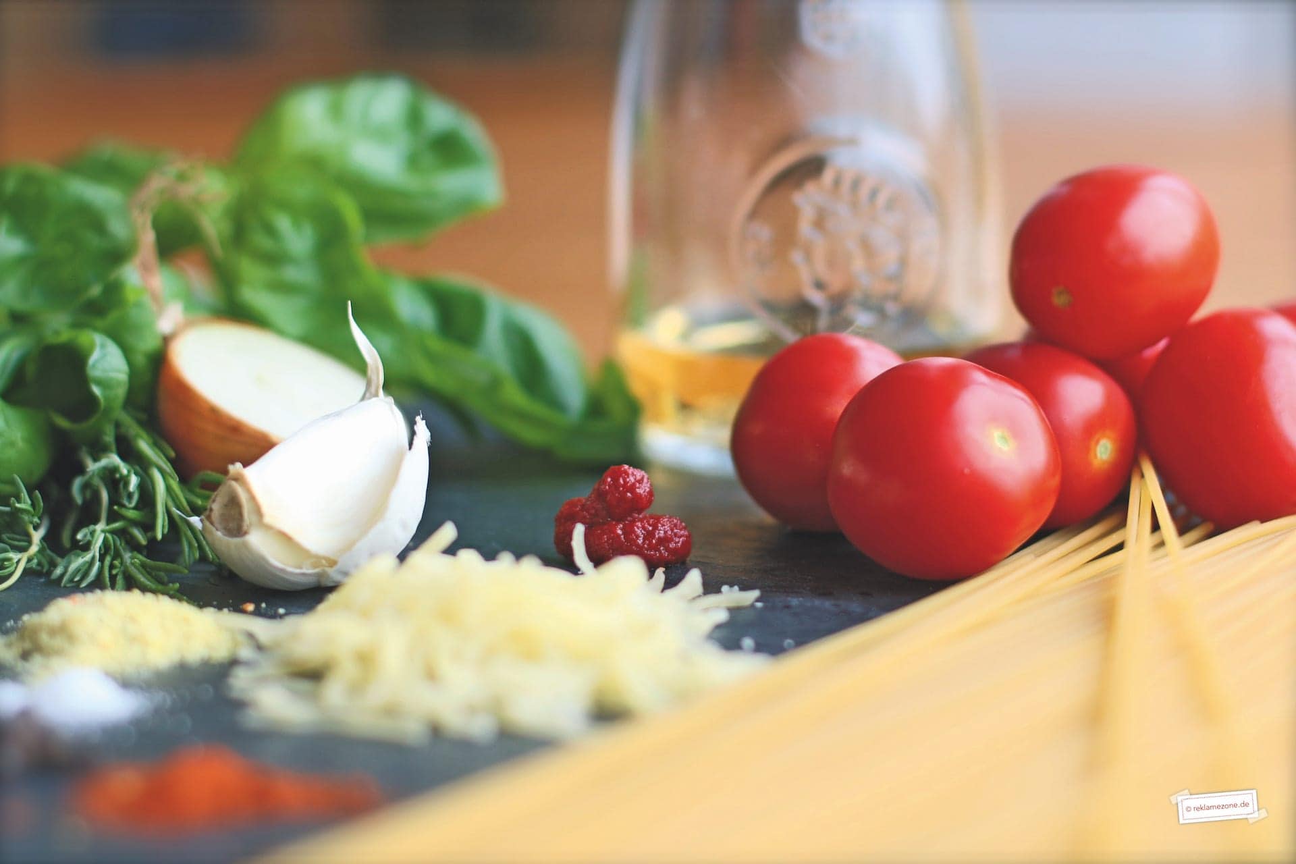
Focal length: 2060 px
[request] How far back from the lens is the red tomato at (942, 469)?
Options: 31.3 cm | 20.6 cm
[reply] 31.3 cm
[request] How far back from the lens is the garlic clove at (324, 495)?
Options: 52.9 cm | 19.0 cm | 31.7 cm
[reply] 31.7 cm
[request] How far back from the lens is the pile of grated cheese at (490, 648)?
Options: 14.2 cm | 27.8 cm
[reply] 27.8 cm
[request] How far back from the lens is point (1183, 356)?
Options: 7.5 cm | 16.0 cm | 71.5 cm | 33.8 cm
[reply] 33.8 cm
